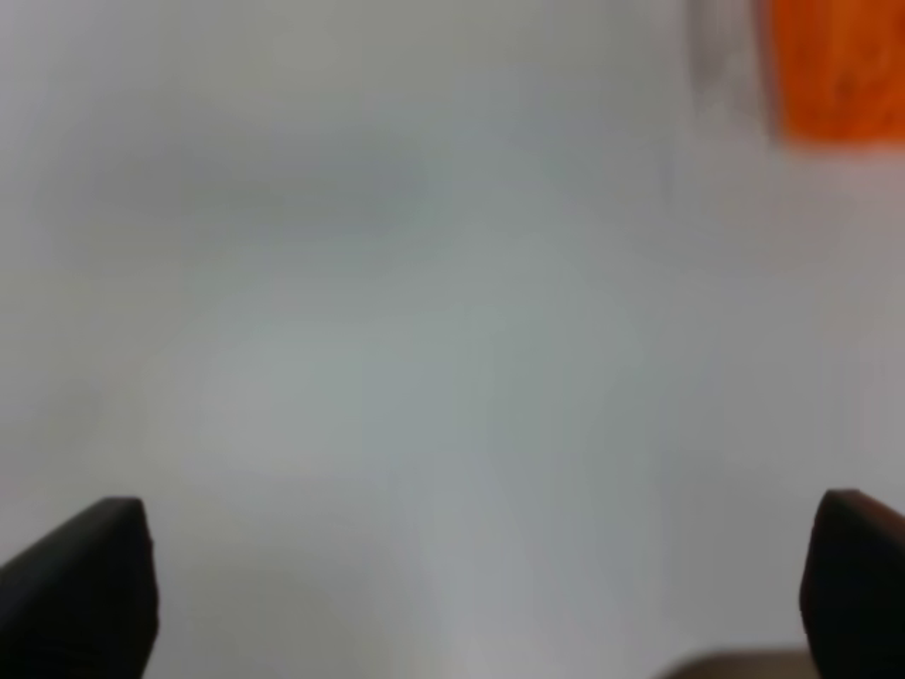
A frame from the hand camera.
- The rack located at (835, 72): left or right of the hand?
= right
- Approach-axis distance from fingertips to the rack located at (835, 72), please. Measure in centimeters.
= 31
